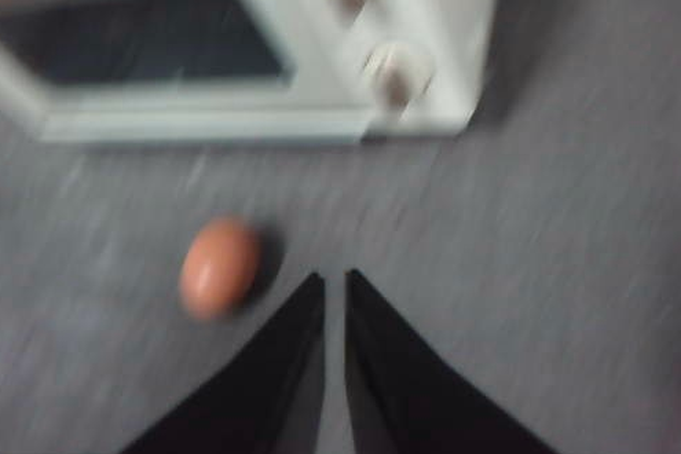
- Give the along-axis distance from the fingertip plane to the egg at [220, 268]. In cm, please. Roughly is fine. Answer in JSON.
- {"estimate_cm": 20}
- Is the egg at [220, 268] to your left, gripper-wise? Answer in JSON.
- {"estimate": true}
